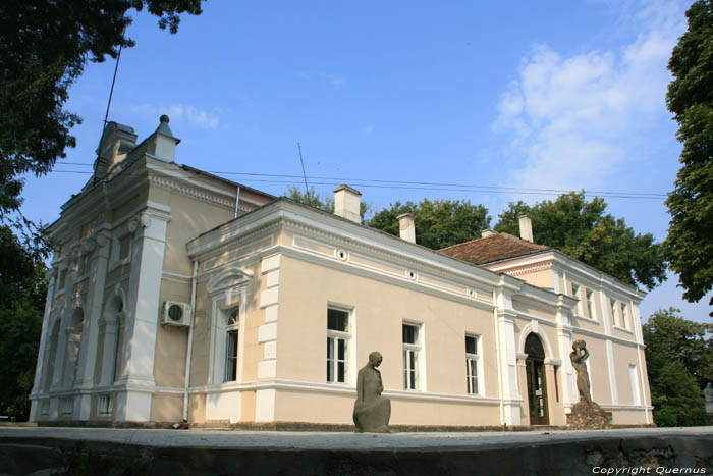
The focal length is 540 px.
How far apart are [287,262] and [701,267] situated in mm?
11842

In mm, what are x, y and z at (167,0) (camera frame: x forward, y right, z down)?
(11930, -4201, -5276)

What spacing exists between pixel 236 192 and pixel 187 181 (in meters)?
1.60

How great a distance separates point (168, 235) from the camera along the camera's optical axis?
1448 cm

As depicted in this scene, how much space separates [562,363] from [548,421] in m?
2.40

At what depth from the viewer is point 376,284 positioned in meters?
14.1

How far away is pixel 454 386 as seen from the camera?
1553cm

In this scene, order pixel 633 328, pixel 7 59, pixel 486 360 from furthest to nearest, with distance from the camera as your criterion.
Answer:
pixel 633 328
pixel 486 360
pixel 7 59

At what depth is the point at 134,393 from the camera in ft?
41.7

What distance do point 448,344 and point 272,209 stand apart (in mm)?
6766

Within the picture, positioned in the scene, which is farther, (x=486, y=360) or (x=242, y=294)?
(x=486, y=360)

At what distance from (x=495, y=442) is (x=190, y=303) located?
11535mm

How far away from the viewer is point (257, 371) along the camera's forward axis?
1187 cm

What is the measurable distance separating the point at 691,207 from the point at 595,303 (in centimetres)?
1128

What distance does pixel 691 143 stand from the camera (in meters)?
15.7

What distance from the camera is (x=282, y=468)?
307 centimetres

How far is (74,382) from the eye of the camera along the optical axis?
1511cm

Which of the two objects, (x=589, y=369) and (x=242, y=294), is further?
(x=589, y=369)

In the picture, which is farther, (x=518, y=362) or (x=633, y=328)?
(x=633, y=328)

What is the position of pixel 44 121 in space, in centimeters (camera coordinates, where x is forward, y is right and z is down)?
(1200, -698, -260)

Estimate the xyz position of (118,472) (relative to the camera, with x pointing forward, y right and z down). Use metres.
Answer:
(3.20, -1.42, 1.40)

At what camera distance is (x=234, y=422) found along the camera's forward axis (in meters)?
11.9

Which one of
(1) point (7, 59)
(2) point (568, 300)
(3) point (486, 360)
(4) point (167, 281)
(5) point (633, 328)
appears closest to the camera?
(1) point (7, 59)
